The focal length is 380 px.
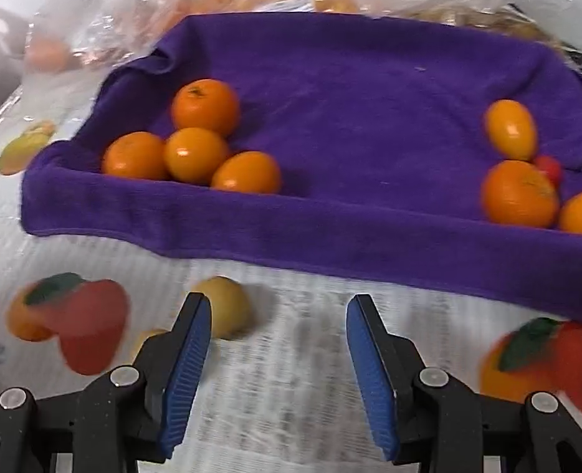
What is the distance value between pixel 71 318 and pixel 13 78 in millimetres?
460

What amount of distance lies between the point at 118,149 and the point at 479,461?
0.700ft

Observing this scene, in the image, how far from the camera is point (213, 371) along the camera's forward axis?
15.6 cm

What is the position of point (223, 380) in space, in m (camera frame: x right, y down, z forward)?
(-0.028, 0.062, 0.154)

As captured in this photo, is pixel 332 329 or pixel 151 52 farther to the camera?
pixel 151 52

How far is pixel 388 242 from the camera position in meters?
0.16

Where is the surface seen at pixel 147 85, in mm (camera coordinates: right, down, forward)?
(-105, -109, 250)

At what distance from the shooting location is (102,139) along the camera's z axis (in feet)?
0.71

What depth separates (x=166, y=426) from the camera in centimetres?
7.0

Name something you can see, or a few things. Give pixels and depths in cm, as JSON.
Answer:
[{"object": "purple towel", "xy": [395, 232], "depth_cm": 15.3}, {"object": "small red fruit", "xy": [547, 167], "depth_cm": 17.7}, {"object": "tablecloth", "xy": [271, 437], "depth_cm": 13.8}]

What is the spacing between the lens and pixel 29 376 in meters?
0.15

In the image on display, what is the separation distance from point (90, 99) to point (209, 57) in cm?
11.5

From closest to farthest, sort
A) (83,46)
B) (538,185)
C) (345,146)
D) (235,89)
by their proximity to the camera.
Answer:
(538,185)
(345,146)
(235,89)
(83,46)

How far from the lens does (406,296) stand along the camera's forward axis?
0.17 metres

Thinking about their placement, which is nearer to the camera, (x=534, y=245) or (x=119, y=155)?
(x=534, y=245)

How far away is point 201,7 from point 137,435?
353mm

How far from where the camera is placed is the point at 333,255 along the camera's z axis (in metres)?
0.17

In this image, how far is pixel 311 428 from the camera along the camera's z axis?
139 mm
